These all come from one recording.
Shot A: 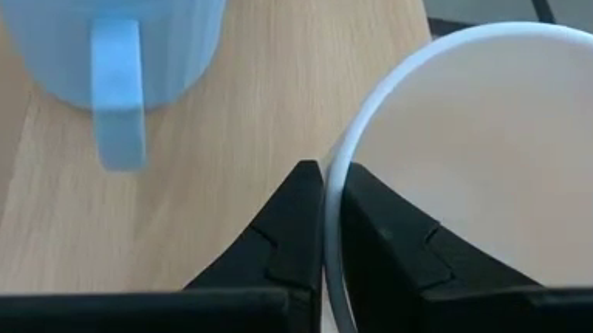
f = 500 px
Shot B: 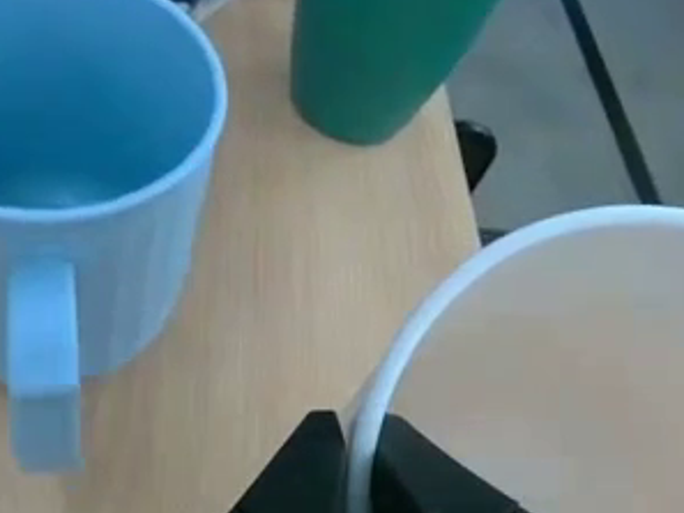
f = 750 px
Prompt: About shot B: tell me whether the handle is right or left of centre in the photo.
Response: left

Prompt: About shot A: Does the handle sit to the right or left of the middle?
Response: left

